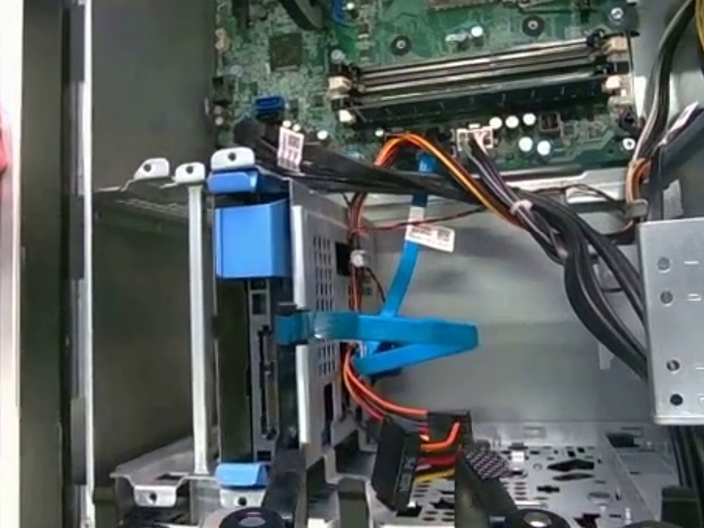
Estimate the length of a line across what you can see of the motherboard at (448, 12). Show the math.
True size ≈ 24.9 cm
Endpoints: (216, 11), (632, 14)
Apparent size = sqrt((632 - 216)^2 + (14 - 11)^2) = 416 px
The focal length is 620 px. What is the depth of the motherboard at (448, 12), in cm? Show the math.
Depth = focal length * true size / apparent size = 620 * 24.9 / 416 = 37.1 cm
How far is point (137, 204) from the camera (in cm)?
28.9
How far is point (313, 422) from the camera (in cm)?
23.2
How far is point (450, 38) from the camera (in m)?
0.356
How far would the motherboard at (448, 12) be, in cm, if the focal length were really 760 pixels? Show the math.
Depth = focal length * true size / apparent size = 760 * 24.9 / 416 = 45.5 cm
